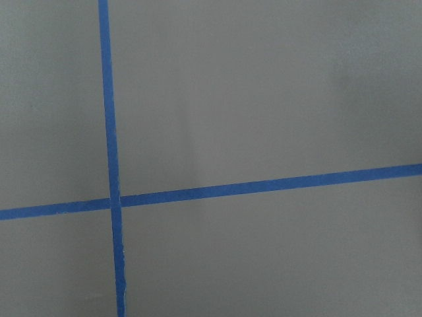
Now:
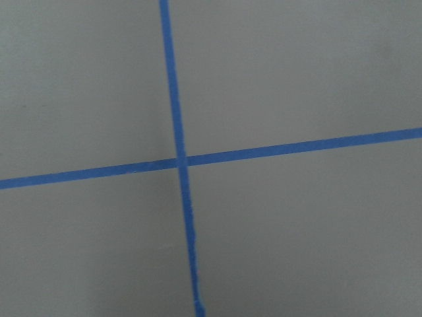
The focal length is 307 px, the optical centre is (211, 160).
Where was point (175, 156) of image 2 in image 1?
[109, 195]
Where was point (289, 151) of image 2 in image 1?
[232, 193]
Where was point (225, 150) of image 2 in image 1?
[162, 191]
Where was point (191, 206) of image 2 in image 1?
[123, 252]
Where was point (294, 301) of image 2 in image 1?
out of view
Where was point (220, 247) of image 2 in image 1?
[153, 299]
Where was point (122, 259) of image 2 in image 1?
[47, 308]
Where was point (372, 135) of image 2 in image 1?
[323, 177]
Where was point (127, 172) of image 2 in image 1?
[56, 212]
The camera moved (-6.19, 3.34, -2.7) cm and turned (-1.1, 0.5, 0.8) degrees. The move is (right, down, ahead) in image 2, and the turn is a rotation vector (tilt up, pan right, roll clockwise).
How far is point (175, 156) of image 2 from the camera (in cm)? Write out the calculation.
Same point in image 1: (109, 195)
Lens distortion: small
With the camera's turn undone = (109, 195) rotated by (1.1, -0.5, -0.8) degrees = (107, 191)
Disparity in x = 107 - 175 = -68 px
Pixels from centre = 107 - 211 = -104 px
Depth = (focal length × move right - pixels from centre × move ahead) / disparity = (307 × (-6.19) - (-104) × (-2.7)) / (-68) = (-1900.33 - 280.8) / (-68) = -2181.13 / (-68) = 32.1 cm
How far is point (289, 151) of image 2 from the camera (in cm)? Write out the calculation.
Same point in image 1: (232, 193)
Lens distortion: small
With the camera's turn undone = (232, 193) rotated by (1.1, -0.5, -0.8) degrees = (230, 187)
Disparity in x = 230 - 289 = -59 px
Pixels from centre = 230 - 211 = 19 px
Depth = (focal length × move right - pixels from centre × move ahead) / disparity = (307 × (-6.19) - 19 × (-2.7)) / (-59) = (-1900.33 - (-51.3)) / (-59) = -1849.03 / (-59) = 31.3 cm
